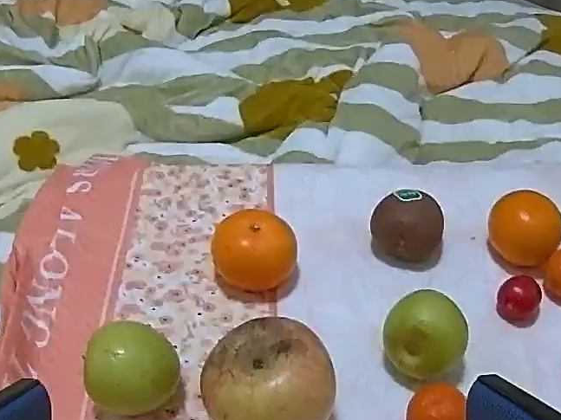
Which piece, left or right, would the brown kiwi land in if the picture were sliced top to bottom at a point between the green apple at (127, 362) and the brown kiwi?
Right

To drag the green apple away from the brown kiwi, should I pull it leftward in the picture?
Yes

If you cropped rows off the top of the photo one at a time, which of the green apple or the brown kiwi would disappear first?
The brown kiwi

